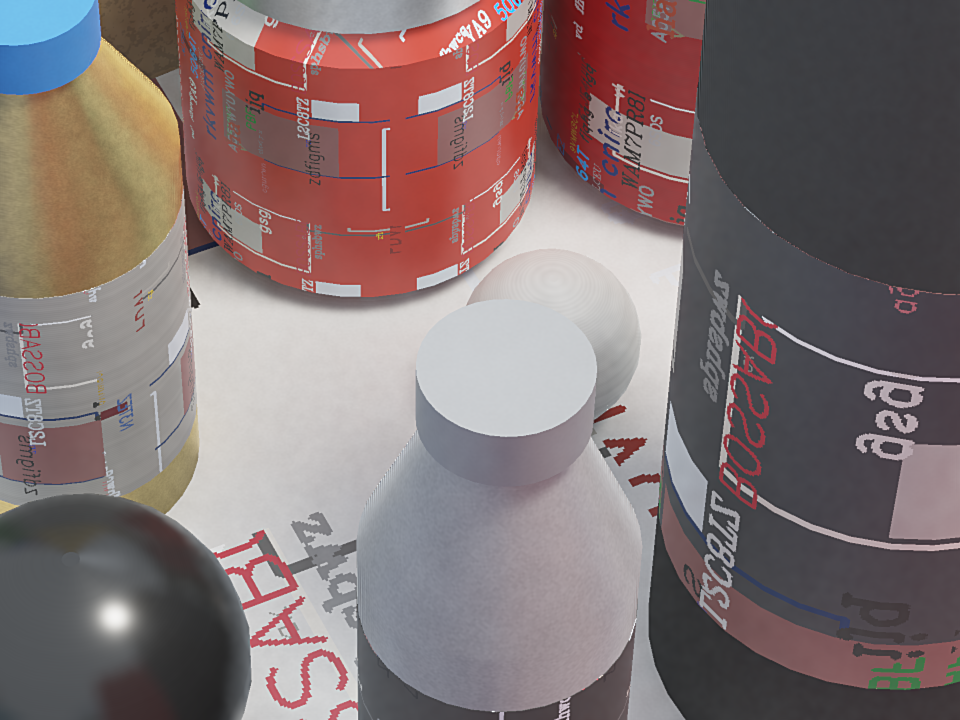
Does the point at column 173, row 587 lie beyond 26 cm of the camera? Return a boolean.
true
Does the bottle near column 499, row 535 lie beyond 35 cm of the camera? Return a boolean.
true
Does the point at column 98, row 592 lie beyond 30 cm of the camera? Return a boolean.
true
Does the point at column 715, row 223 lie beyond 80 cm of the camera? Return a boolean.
false
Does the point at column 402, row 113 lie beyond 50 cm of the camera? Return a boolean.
true
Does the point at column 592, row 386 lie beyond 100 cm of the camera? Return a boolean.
false
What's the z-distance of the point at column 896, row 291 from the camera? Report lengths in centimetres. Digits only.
58.9
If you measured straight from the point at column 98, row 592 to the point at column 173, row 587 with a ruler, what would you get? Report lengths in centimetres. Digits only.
1.5
